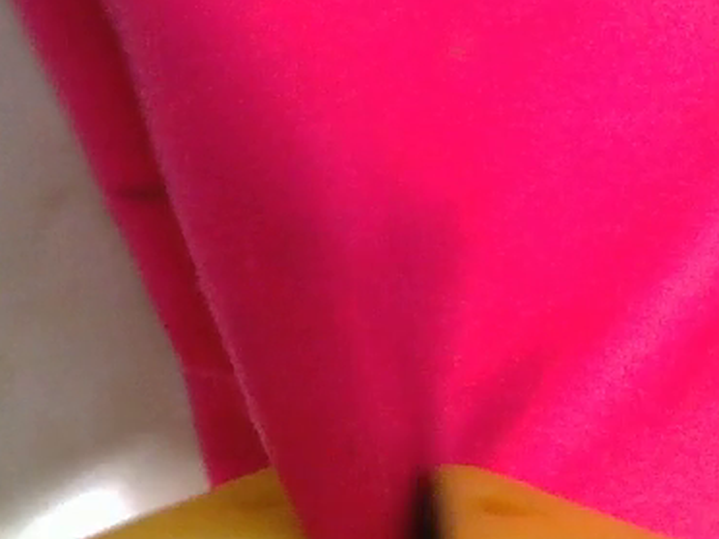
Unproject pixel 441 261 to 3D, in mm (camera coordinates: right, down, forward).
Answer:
(13, -1, 118)

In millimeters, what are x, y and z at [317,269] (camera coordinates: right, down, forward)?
(-6, 0, 103)

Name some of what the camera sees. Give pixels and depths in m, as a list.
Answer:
- pink cloth (544, 141): 0.128 m

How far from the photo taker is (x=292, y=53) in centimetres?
10.3

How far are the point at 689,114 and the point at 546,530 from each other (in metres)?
0.100

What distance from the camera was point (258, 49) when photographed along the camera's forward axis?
10.0 centimetres

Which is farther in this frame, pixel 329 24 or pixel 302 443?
pixel 329 24

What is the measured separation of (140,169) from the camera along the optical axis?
0.318ft

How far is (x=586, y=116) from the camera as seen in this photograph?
0.132 m

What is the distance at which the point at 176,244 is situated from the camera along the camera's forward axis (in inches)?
3.95

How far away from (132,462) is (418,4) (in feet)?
0.255

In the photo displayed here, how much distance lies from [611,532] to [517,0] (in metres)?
0.084

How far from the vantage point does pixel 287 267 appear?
9.9 centimetres

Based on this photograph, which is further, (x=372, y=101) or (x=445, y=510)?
(x=372, y=101)

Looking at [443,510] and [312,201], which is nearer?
[443,510]

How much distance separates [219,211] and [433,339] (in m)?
0.039

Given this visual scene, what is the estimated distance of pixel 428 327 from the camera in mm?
115

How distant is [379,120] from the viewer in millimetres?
111
